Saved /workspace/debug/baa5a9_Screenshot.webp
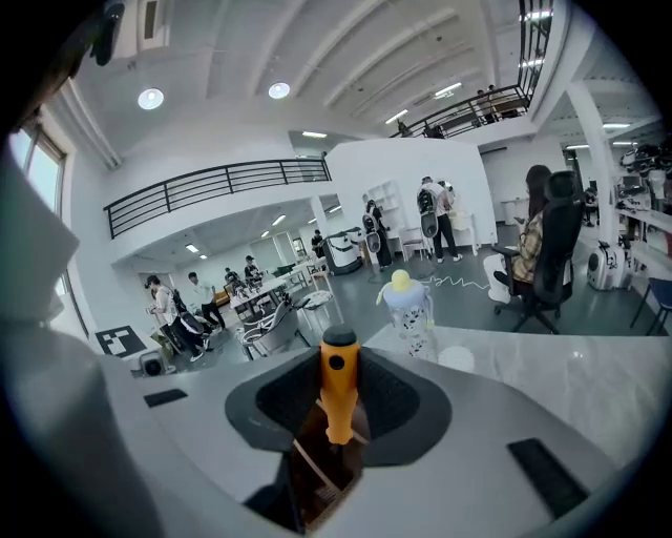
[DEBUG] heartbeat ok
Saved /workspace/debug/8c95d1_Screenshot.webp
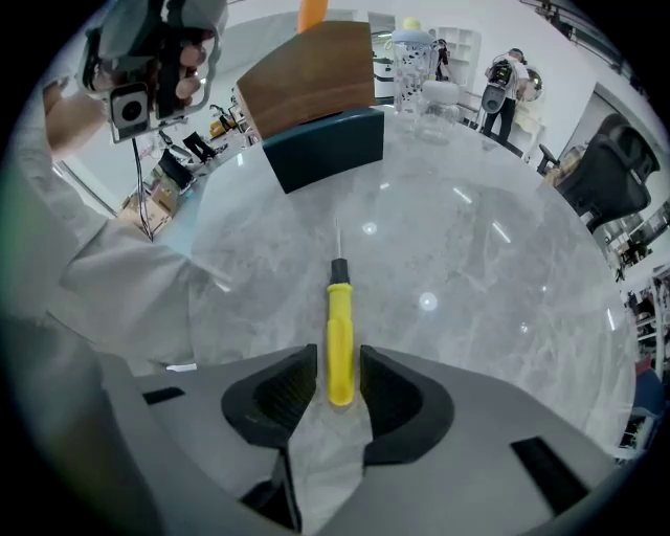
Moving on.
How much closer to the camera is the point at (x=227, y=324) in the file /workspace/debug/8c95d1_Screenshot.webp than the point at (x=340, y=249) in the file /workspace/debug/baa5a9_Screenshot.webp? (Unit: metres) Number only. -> 3.67
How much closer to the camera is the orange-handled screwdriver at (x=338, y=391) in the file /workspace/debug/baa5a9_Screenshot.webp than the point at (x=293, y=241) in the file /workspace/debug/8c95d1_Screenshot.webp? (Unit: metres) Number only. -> 0.06
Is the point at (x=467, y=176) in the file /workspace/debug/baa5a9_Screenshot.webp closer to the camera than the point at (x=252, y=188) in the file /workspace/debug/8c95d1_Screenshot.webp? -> no
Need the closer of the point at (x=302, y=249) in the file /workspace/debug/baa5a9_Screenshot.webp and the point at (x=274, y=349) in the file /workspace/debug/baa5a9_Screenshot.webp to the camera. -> point at (x=274, y=349) in the file /workspace/debug/baa5a9_Screenshot.webp
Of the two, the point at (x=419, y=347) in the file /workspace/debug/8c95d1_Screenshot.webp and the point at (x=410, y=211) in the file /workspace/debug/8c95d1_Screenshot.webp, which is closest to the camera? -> point at (x=419, y=347) in the file /workspace/debug/8c95d1_Screenshot.webp
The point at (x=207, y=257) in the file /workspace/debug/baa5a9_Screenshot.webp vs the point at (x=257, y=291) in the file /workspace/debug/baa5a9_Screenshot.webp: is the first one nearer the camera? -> no
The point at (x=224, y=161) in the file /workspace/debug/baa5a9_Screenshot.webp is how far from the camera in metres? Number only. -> 2.80
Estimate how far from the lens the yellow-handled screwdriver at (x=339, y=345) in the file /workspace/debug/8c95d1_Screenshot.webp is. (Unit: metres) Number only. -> 0.12
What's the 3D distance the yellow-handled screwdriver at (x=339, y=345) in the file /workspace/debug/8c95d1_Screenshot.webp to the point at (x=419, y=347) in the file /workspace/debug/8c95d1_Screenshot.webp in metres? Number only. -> 0.06
